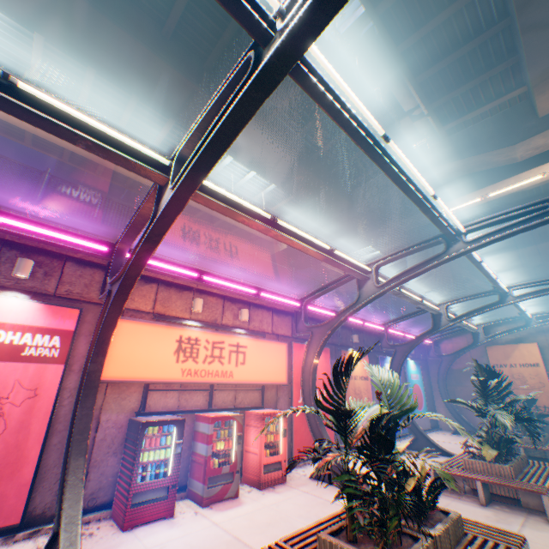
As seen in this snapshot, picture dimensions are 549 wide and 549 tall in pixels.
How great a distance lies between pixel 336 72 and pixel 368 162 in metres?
5.79

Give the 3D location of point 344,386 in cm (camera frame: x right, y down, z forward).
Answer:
(118, 190, 465)

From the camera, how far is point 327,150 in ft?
50.8

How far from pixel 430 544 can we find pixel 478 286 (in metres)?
21.4

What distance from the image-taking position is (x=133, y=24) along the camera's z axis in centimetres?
962

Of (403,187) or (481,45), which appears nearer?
(403,187)

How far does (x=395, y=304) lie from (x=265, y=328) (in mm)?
36795

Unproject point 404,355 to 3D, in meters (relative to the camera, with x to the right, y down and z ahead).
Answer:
(6.96, 4.34, 14.70)

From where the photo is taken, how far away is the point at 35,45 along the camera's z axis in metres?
10.8

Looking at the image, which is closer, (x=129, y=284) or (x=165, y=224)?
(x=165, y=224)

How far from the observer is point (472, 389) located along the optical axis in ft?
63.1

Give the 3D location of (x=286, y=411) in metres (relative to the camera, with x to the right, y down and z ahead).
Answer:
(0.20, 2.22, 4.45)

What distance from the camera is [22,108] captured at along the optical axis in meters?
3.78

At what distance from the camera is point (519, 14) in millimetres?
8641

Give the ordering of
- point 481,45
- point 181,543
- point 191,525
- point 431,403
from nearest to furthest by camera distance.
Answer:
point 181,543
point 191,525
point 481,45
point 431,403

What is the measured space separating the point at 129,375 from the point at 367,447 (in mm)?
5994

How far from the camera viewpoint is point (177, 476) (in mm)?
6645

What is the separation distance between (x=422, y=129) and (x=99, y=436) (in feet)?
123

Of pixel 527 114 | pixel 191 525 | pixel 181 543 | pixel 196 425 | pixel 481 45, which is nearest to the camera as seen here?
pixel 181 543

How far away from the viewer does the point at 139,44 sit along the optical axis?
9609 millimetres

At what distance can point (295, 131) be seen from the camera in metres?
14.7

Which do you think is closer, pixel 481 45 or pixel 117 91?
pixel 481 45

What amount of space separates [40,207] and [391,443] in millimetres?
9296
